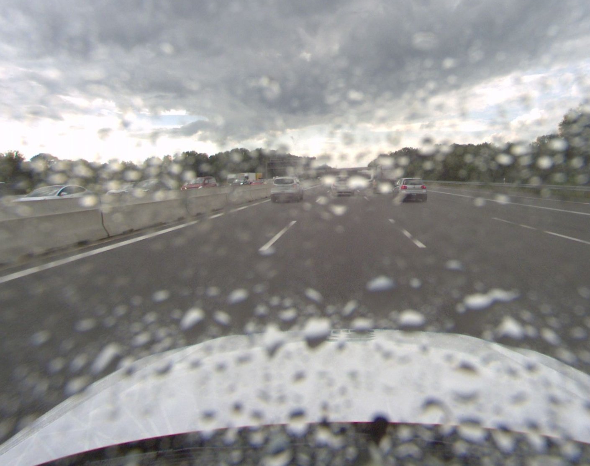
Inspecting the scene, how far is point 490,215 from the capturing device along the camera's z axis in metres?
14.7

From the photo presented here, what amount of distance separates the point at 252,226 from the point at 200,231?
164cm

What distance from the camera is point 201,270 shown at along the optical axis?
727 cm

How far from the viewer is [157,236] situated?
38.1ft

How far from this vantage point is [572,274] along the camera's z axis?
19.3 feet

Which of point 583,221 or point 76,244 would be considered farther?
point 583,221

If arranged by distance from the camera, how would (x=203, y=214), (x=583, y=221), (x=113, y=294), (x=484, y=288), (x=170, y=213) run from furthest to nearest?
(x=203, y=214) → (x=170, y=213) → (x=583, y=221) → (x=113, y=294) → (x=484, y=288)

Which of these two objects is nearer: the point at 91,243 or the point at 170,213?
the point at 91,243

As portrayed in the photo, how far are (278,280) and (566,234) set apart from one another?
7.78m

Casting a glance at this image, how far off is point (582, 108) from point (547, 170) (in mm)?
14336

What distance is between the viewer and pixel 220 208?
71.7 ft

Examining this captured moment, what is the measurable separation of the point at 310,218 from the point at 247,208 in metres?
6.72

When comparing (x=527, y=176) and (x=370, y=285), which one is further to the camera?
(x=527, y=176)

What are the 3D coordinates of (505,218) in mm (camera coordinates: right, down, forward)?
(7354, -464, 13505)

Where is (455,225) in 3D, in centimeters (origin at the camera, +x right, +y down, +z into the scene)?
(498, -23, 1215)

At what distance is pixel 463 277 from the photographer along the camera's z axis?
6077 mm

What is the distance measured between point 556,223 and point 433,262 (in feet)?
24.2

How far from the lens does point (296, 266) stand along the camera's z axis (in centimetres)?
730

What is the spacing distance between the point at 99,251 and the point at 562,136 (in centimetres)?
4544

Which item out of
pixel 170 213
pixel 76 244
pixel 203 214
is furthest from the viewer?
pixel 203 214

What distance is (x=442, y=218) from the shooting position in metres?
14.0

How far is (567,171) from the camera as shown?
163ft

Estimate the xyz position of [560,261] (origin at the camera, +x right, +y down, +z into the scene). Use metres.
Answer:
(4.64, 0.50, 6.77)
